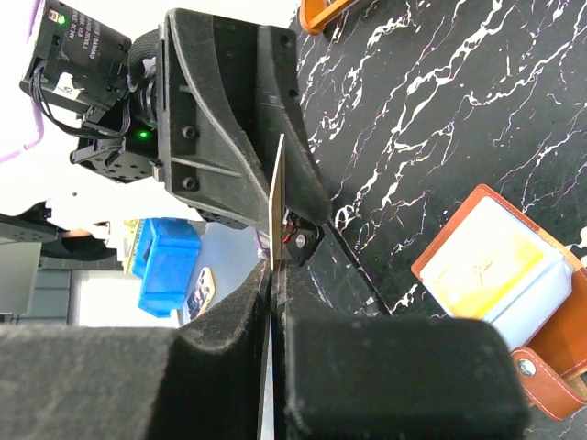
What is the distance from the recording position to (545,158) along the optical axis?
0.874 feet

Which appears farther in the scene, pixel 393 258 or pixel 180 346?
pixel 393 258

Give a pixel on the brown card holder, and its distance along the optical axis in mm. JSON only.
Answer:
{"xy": [500, 276], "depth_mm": 272}

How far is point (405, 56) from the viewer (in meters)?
0.394

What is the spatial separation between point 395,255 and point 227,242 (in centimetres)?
43.8

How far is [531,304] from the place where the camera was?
9.83 inches

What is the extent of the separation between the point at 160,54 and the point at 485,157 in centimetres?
26.3

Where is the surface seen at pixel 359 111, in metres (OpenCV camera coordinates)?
(0.082, -0.139, 0.446)

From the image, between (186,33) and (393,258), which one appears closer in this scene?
(186,33)

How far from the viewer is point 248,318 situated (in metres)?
0.082

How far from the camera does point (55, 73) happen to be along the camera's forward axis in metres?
0.219

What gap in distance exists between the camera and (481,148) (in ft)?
1.013

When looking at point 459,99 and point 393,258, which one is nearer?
point 459,99

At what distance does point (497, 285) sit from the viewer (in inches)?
10.73

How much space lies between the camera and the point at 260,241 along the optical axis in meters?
0.617

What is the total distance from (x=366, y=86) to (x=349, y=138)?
0.066 metres

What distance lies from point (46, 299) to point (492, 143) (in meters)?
2.746

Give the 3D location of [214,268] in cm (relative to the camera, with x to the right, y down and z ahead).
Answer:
(-17.4, 9.7, 78.5)
